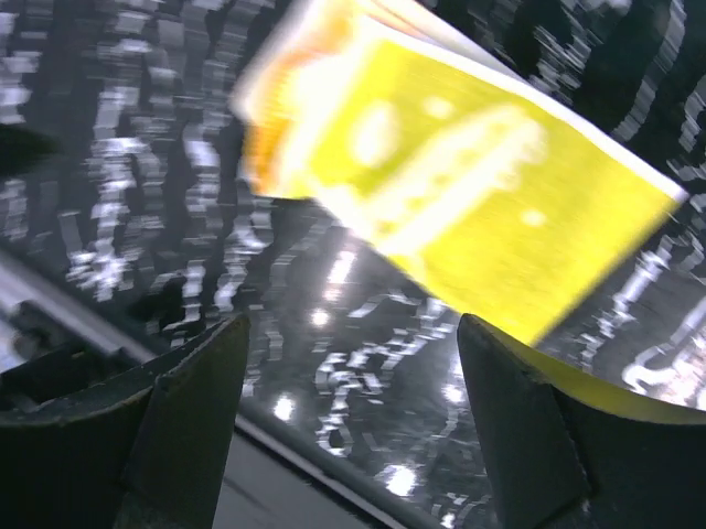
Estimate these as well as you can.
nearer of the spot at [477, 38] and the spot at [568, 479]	the spot at [568, 479]
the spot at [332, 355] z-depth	0.337 metres
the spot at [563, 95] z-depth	0.248 metres
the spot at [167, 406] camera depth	0.086 metres
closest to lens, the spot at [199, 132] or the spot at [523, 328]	the spot at [523, 328]
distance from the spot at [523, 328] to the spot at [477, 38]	0.179 metres
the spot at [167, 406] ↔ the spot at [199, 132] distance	0.301 metres
